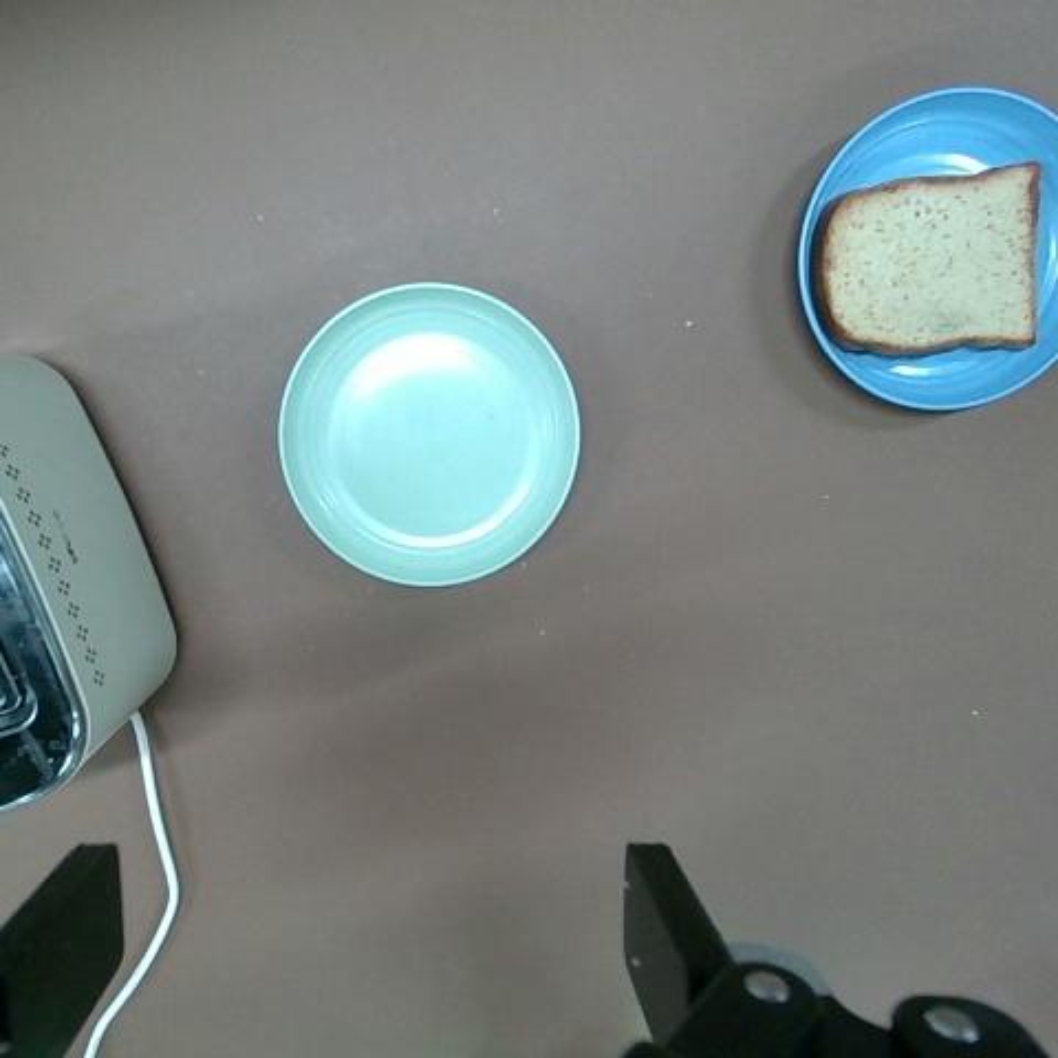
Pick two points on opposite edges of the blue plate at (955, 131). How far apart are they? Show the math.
Real size ≈ 20.1 cm
Edges: (954, 89), (954, 408)
Apparent size = 408 - 89 = 319 px
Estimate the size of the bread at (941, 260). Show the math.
Real size ≈ 13.9 cm
Edges: (814, 268), (1034, 255)
Apparent size = √((1034 - 814)² + (268 - 255)²) = 220 px
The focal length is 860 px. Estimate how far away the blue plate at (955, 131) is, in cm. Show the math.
Depth = focal length · real size / apparent size = 860 · 20.1 / 319 = 54.2 cm
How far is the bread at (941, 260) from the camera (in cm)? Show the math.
Depth = focal length · real size / apparent size = 860 · 13.9 / 220 = 54.3 cm
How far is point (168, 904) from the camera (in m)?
0.646
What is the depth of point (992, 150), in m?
0.553
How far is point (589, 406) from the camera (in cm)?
58.6
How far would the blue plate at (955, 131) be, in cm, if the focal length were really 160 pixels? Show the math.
Depth = focal length · real size / apparent size = 160 · 20.1 / 319 = 10.1 cm
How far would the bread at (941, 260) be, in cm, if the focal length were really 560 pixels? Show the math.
Depth = focal length · real size / apparent size = 560 · 13.9 / 220 = 35.4 cm
